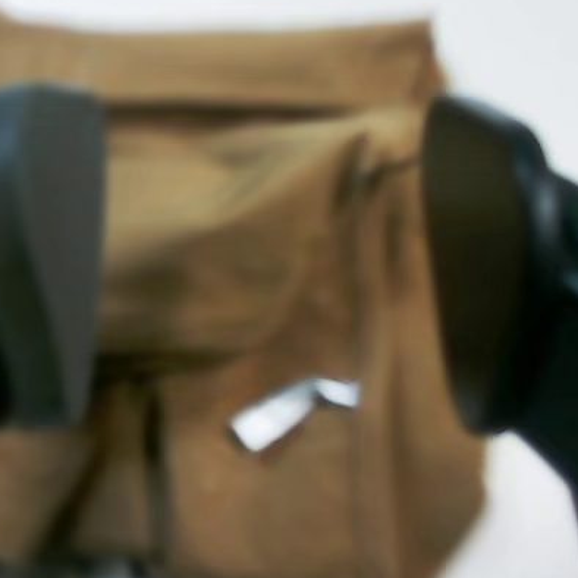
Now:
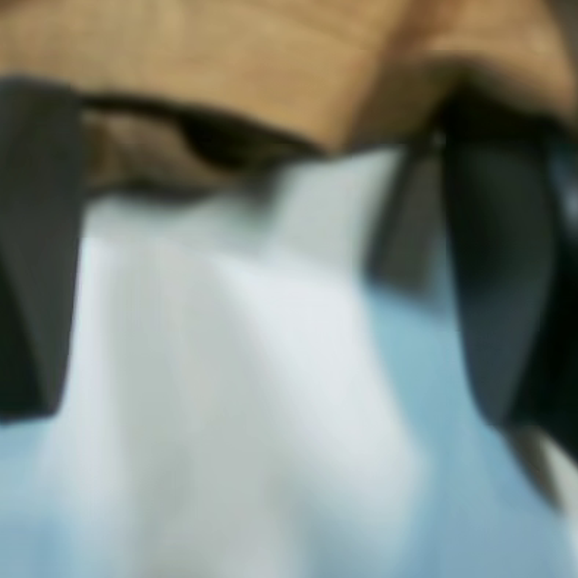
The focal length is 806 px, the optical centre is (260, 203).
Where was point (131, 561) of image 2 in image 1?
out of view
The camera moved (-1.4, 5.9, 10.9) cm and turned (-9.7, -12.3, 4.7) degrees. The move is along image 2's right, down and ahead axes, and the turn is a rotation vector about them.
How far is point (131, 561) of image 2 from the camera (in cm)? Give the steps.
In image 1: out of view, so can't triangulate
Depth by eye ≈ 12.7 cm
